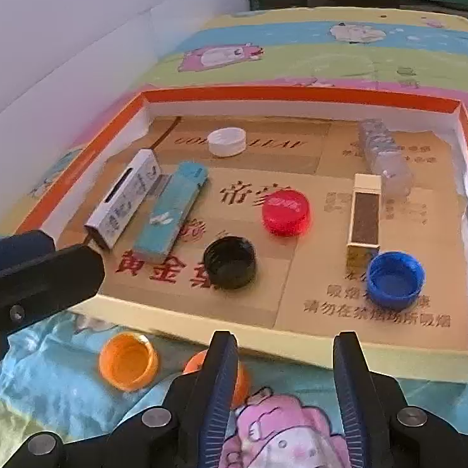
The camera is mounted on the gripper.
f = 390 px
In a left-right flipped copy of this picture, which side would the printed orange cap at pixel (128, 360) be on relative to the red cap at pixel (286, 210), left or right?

Right.

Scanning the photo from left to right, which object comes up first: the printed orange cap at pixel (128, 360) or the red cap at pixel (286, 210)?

The printed orange cap.

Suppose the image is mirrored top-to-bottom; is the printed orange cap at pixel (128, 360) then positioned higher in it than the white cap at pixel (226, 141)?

Yes.

